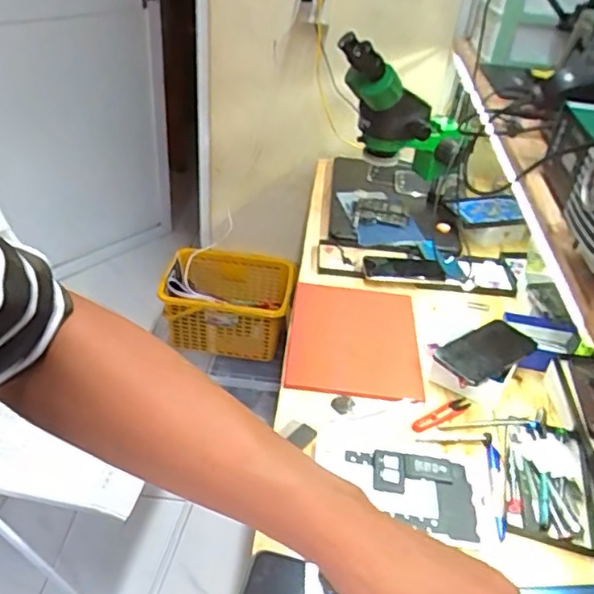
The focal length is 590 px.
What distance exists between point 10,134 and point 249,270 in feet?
2.53

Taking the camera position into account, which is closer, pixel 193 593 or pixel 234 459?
pixel 234 459

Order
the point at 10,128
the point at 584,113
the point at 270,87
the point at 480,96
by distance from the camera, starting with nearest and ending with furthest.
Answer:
the point at 584,113 < the point at 480,96 < the point at 270,87 < the point at 10,128

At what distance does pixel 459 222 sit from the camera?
3.548ft

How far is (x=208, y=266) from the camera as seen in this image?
168.1 centimetres

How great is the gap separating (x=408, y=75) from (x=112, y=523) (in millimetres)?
1185

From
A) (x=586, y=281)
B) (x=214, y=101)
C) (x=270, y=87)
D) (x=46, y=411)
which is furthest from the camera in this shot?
(x=214, y=101)

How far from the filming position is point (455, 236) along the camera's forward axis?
1.07m

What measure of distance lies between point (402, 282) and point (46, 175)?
1.32 meters

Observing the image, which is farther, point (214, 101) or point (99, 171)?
point (99, 171)

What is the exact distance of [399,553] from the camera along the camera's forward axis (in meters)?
0.29

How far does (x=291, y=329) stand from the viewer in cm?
89.1

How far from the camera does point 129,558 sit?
1.26 meters

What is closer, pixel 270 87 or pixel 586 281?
pixel 586 281

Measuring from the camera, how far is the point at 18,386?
341mm

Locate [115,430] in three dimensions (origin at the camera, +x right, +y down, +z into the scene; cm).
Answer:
(-10.1, 7.4, 32.9)

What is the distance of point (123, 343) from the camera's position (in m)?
0.34

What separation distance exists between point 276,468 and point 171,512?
1.13 meters

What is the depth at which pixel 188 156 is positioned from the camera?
2.20m

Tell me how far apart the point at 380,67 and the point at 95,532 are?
1.10 m

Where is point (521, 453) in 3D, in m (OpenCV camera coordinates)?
(0.272, 0.189, 0.716)

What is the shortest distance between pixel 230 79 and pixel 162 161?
93.6 centimetres

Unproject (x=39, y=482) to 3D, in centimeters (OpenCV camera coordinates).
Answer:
(-42.4, 30.6, 97.8)
